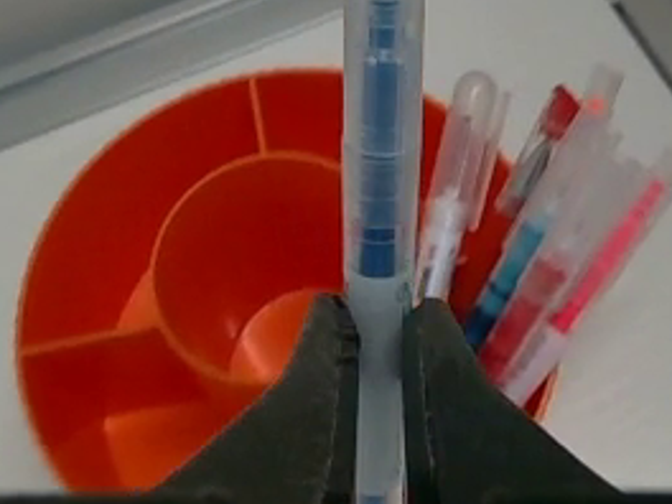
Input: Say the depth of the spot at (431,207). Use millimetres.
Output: 270
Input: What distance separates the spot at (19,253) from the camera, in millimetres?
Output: 395
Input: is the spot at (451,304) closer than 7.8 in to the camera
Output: no
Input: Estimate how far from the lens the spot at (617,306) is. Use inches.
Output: 14.2
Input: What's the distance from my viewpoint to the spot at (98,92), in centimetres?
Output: 44.0
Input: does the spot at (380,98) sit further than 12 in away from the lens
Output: no
